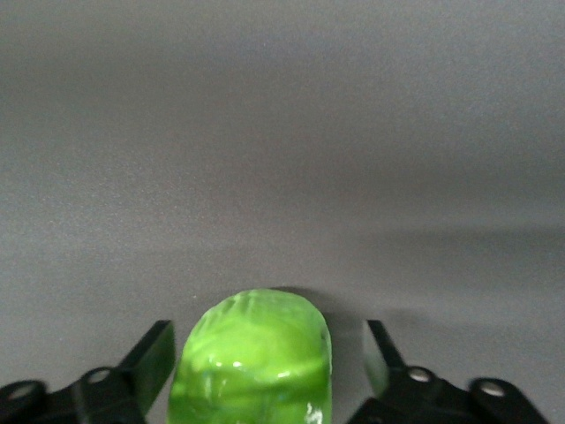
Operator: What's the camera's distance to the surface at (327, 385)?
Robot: It's 117 mm away.
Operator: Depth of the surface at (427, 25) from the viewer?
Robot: That's 166 mm.
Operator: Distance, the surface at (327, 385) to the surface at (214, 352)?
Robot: Best guess: 40 mm.
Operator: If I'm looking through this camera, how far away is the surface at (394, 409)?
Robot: Approximately 84 mm.
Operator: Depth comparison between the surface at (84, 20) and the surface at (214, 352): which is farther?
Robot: It's the surface at (84, 20).
